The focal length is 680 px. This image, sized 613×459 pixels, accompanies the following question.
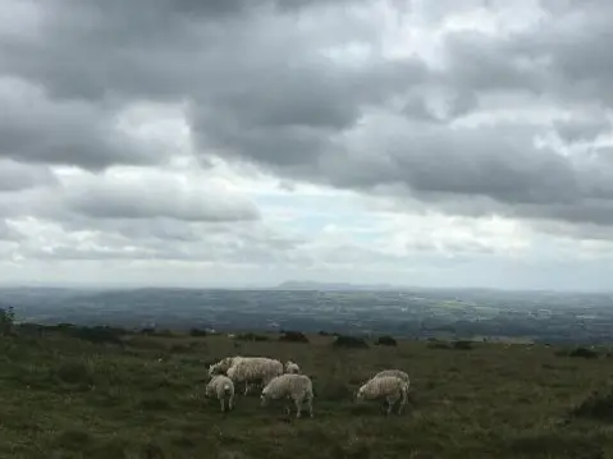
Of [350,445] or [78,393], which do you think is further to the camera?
[78,393]

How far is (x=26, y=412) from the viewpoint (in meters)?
19.6

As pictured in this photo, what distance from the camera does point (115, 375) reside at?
2698 cm

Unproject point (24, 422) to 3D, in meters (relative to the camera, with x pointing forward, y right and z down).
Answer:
(18.42, -7.50, 5.16)

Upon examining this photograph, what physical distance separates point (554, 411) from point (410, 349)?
24.5 m

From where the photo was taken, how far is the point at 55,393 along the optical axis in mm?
23504

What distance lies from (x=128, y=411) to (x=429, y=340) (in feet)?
131

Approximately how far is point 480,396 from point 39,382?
645 inches

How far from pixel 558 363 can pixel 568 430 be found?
22.1m

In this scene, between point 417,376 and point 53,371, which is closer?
point 53,371

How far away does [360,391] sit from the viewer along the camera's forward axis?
2390 centimetres

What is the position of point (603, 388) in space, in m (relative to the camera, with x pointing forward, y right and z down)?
(28.71, 12.60, 6.74)

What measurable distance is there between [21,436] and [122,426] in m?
3.11

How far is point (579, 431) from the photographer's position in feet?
62.6

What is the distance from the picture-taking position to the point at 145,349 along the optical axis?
4353cm

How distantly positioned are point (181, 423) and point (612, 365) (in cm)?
2974

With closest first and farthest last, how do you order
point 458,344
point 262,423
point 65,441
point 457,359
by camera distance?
point 65,441
point 262,423
point 457,359
point 458,344

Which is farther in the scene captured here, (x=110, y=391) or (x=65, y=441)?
(x=110, y=391)

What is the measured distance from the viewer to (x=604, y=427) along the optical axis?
19.7 m

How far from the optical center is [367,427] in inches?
774

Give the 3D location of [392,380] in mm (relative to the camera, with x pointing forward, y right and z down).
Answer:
(23483, 2957, 5206)

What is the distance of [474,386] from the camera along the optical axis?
2912 cm

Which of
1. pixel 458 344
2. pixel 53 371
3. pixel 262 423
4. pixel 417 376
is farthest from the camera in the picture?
pixel 458 344
